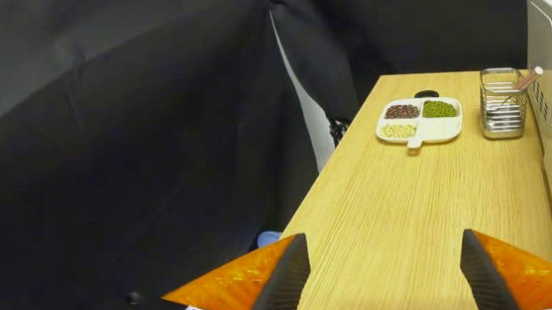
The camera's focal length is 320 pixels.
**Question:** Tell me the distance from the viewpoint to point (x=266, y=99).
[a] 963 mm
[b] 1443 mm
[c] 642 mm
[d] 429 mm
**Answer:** [a] 963 mm

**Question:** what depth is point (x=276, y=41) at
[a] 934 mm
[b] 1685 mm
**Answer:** [a] 934 mm

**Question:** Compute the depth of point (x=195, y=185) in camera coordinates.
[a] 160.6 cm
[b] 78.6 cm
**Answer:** [b] 78.6 cm

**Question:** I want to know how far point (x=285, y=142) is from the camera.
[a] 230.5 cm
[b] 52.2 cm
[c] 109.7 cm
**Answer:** [c] 109.7 cm

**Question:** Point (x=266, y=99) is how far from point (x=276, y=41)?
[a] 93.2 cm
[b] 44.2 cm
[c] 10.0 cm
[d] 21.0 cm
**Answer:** [d] 21.0 cm

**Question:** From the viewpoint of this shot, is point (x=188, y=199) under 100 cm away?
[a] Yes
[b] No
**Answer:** [a] Yes

